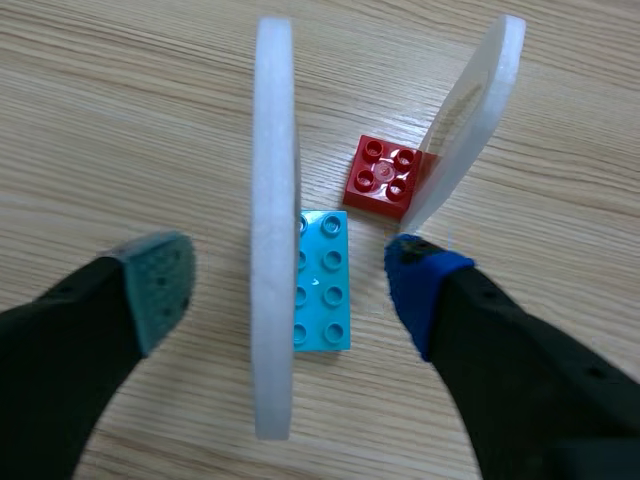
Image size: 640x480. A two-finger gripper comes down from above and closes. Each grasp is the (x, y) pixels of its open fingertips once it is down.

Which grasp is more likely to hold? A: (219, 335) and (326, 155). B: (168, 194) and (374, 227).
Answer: B

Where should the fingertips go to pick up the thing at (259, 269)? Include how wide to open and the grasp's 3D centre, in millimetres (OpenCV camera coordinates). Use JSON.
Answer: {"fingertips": [[210, 242], [340, 242]], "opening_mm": 30, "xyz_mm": [-12, 1, 91]}

